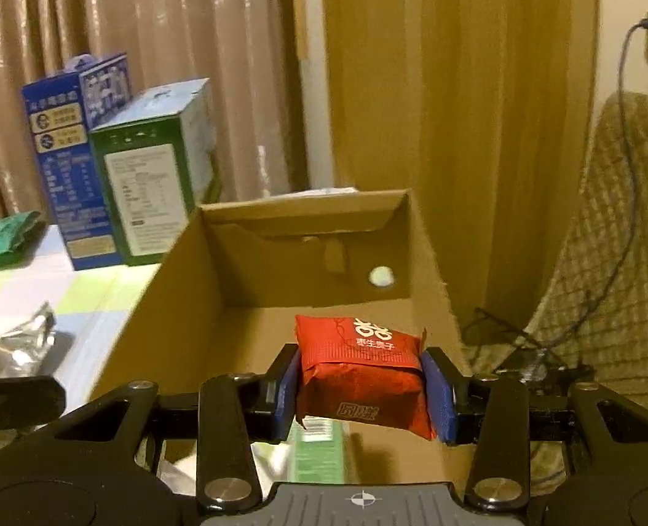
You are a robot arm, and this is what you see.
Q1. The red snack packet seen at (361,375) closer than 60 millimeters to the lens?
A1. no

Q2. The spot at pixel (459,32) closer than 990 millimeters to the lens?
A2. yes

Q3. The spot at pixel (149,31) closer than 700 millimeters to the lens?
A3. no

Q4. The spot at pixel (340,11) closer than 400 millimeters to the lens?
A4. no

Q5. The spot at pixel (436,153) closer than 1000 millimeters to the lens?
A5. yes

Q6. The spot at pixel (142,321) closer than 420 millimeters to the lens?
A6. yes

